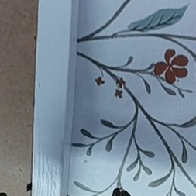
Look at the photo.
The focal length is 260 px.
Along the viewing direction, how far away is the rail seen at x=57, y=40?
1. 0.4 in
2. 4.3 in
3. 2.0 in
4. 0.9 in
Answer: 2. 4.3 in
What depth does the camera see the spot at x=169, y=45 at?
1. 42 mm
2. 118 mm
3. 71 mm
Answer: 2. 118 mm
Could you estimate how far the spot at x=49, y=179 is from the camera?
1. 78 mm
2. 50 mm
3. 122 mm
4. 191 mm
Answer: 3. 122 mm
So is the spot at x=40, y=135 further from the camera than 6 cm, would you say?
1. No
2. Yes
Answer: 2. Yes
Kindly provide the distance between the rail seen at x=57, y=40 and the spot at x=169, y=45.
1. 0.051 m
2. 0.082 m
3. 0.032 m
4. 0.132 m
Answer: 1. 0.051 m
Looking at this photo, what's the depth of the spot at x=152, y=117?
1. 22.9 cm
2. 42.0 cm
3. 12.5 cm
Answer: 3. 12.5 cm
